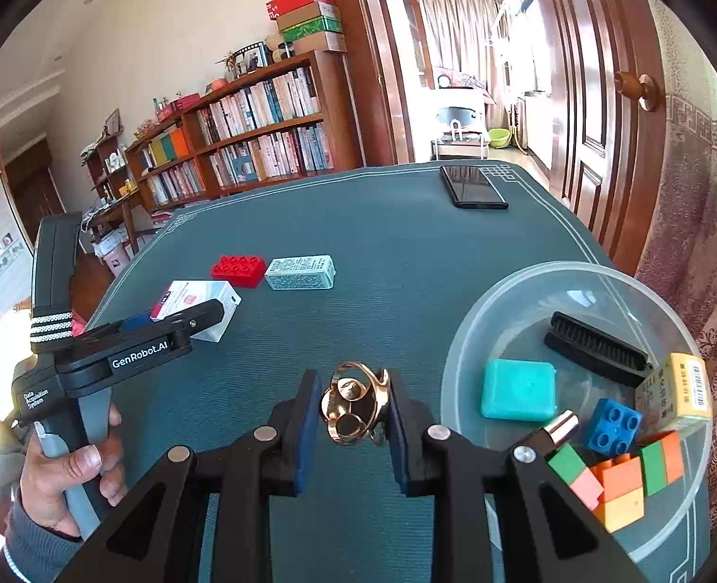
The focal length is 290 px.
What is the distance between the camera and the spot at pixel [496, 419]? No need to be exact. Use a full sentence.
The z-distance from the camera to the spot at pixel [496, 419] is 15 cm.
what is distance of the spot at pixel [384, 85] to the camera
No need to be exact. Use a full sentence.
In camera coordinates, the spot at pixel [384, 85] has a depth of 98 cm.
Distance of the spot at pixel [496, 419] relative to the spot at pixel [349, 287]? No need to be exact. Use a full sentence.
The distance of the spot at pixel [349, 287] from the spot at pixel [496, 419] is about 18 cm.
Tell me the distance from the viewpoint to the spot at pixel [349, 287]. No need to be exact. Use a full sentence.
The z-distance from the camera to the spot at pixel [349, 287] is 28 cm.
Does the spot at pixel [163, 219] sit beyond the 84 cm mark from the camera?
yep
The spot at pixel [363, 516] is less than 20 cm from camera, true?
yep
